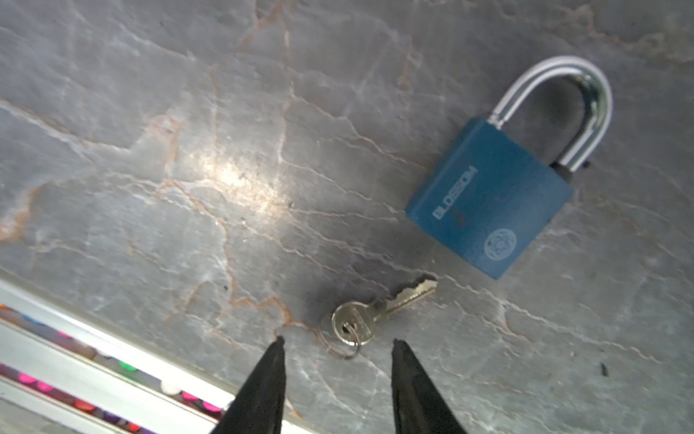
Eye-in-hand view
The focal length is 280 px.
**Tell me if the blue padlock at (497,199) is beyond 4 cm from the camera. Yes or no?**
yes

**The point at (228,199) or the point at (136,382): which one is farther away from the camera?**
Farther: the point at (136,382)

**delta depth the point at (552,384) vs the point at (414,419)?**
Depth difference is 5.7 cm.

